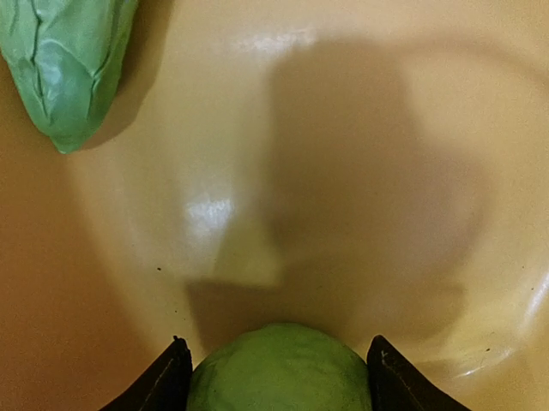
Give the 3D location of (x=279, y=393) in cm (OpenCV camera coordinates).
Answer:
(0.1, 4.6, 6.0)

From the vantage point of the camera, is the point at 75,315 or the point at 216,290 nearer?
the point at 75,315

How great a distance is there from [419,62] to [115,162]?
98mm

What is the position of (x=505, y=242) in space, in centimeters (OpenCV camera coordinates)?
(8.2, 1.4, 8.2)

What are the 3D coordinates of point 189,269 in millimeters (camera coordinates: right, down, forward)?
(-32, 24, 104)

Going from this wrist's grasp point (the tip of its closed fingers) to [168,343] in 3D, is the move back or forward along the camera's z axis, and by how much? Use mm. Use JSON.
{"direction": "forward", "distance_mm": 26}

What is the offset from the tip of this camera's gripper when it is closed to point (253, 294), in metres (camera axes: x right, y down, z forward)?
(-0.010, -0.019, 0.011)

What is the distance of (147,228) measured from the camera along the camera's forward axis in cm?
9.9

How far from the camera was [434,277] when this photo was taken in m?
0.091

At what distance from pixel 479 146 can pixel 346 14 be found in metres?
0.054

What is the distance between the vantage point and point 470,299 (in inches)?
3.66

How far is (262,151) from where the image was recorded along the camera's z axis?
0.268 feet

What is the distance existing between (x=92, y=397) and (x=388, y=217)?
0.398ft

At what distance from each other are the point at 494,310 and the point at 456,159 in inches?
2.85

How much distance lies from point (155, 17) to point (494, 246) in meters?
0.132

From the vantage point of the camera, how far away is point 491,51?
59 mm

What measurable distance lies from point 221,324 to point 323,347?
52 millimetres

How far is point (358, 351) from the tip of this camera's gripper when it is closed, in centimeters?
3.9

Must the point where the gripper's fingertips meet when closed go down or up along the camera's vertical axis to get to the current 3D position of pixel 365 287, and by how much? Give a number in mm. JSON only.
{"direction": "up", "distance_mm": 23}

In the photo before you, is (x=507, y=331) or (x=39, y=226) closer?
(x=39, y=226)

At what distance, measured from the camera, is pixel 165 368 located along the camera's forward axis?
72 millimetres

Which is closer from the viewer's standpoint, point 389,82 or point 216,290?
point 389,82

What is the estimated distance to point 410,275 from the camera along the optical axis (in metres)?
0.092

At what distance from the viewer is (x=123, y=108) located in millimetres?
80

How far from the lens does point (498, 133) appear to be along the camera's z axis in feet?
0.225
